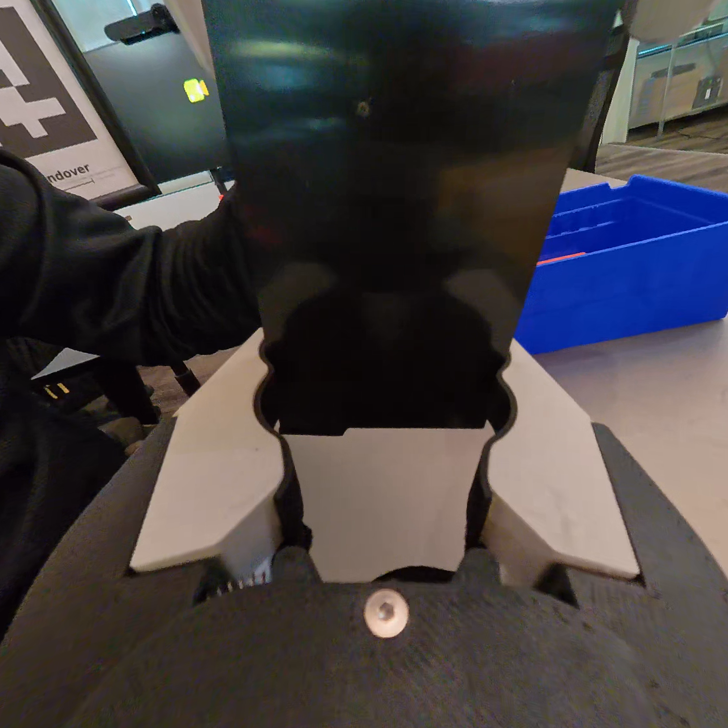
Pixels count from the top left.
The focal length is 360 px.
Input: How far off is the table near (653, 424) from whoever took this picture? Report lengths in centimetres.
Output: Around 25.8 centimetres.
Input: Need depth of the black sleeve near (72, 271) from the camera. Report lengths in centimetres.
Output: It's 32.0 centimetres away.
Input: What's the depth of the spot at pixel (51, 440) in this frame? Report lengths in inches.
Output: Somewhere near 11.4 inches.
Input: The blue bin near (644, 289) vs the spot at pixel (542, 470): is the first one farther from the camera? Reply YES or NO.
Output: YES
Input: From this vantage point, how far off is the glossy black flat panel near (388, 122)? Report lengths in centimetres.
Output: 7.1 centimetres.
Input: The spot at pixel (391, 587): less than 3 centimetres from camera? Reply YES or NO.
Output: NO
